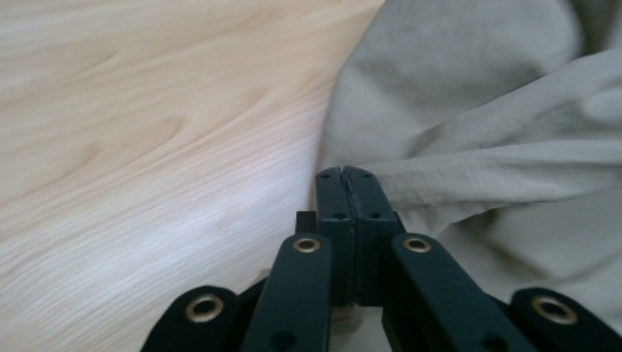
- Does the gap between the lens and point <18, 116> exceed 30 centimeters?
a: No b: Yes
- a
- What's the z-distance of point <229, 69> from the camera?
a: 19.1 centimeters b: 12.3 centimeters
- a
- From the camera, how far is point <418, 241>?
a: 7.7 centimeters b: 3.7 centimeters
- a
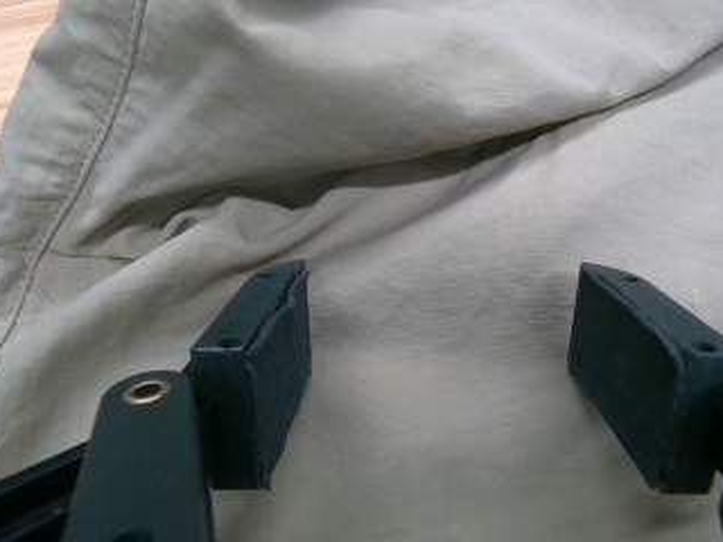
- Does the gap between the lens and point <136, 177> exceed 20 centimeters?
a: Yes b: No
- b
- What's the z-distance of point <597, 493> from the camera?
a: 16.1 centimeters b: 9.0 centimeters
- b
- From the camera, how far is point <378, 385>?
a: 9.7 centimeters b: 5.2 centimeters
- a
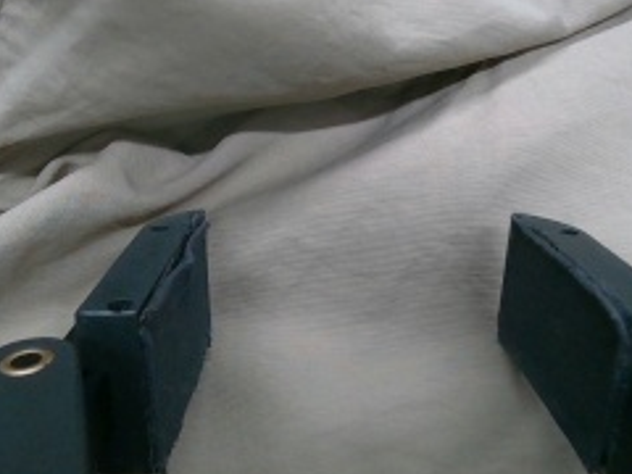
- Does the gap between the lens and point <138, 264> exceed 5 centimeters?
a: No b: Yes
- b
- What's the z-distance of point <306, 209> from the camera?
a: 21.8 centimeters b: 10.6 centimeters
- b
- From the camera, how far is point <119, 446>?
a: 10.1 centimeters b: 5.0 centimeters c: 7.1 centimeters d: 14.5 centimeters
- c
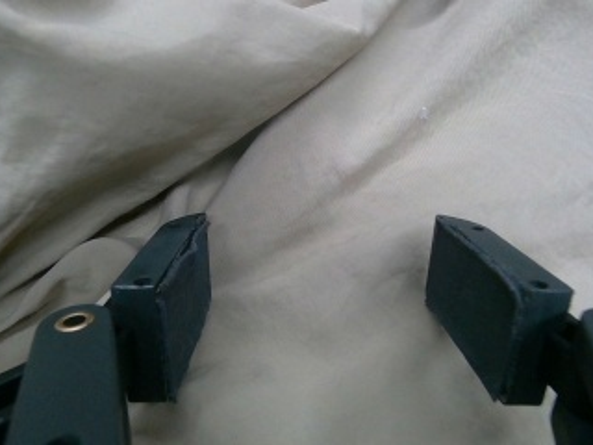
- Does the gap between the lens and point <280, 284> exceed 20 centimeters?
a: Yes b: No
- b
- What's the z-distance of point <475, 21> from the camera?
a: 7.7 centimeters b: 5.4 centimeters c: 15.6 centimeters d: 10.9 centimeters
- c
- From the camera, how far is point <467, 88>?
a: 23.2 centimeters b: 15.1 centimeters c: 35.5 centimeters
- b
